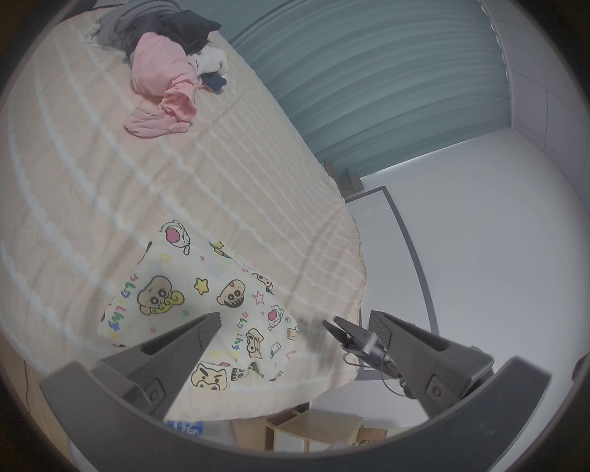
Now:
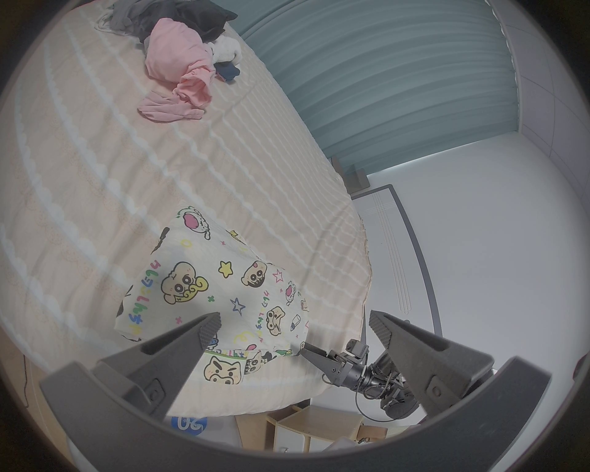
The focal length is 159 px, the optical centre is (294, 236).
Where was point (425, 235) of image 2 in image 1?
[420, 236]
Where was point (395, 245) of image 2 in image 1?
[389, 247]
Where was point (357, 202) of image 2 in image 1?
[351, 205]
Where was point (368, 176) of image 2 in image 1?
[361, 179]
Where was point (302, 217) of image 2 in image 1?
[292, 223]
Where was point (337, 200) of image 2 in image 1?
[330, 204]
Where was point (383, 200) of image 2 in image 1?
[377, 202]
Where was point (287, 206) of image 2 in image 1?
[276, 214]
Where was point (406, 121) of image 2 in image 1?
[398, 122]
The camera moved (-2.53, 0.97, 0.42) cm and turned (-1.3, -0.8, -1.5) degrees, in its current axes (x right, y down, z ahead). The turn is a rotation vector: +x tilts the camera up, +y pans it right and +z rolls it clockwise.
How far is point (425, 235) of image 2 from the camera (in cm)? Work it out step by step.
Match in image 1: (420, 236)
Lens distortion: too large to triangulate
Estimated depth ~ 92.0 cm
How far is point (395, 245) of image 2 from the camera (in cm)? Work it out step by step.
Match in image 1: (389, 247)
Lens distortion: too large to triangulate
Estimated depth ~ 101.6 cm
